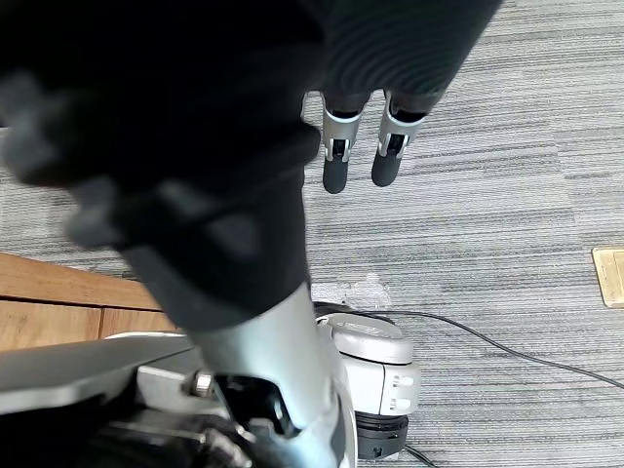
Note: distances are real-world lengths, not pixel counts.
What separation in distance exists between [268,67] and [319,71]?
0.014m

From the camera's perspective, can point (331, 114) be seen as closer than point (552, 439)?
Yes

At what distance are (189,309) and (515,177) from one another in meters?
0.797

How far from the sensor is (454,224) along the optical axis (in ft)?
2.183

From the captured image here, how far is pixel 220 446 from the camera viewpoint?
119 millimetres

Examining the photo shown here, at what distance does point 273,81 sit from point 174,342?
0.521 feet

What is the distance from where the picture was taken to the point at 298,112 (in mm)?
80

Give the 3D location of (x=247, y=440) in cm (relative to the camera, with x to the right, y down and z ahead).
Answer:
(-2.3, 7.8, 11.7)

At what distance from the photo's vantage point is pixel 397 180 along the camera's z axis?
70.6 centimetres

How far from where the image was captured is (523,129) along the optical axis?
694mm

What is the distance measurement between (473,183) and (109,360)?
752 millimetres

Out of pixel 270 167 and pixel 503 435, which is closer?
pixel 270 167

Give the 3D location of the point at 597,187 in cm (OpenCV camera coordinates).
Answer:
(64.9, -12.8, 64.3)

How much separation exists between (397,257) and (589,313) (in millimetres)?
390

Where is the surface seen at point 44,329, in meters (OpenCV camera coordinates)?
(-0.263, 0.085, 0.296)

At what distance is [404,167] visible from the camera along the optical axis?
712 mm

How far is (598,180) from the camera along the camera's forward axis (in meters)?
0.646

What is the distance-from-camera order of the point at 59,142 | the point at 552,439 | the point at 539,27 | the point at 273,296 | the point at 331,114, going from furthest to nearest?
the point at 539,27
the point at 552,439
the point at 331,114
the point at 273,296
the point at 59,142

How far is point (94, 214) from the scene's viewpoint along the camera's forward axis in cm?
7.3

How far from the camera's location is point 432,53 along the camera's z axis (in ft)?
0.232

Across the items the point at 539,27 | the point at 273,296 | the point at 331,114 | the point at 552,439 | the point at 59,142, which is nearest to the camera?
the point at 59,142

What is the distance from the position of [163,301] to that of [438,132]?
78.8 cm

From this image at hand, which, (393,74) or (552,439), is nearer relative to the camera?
(393,74)
